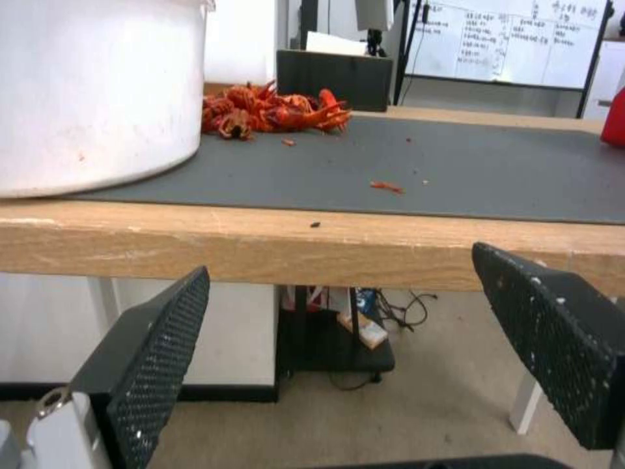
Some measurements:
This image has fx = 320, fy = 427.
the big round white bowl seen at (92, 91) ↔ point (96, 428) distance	14.3 centimetres
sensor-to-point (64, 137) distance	15.9 centimetres
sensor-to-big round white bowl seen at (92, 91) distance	15.9 centimetres
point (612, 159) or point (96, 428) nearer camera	point (96, 428)
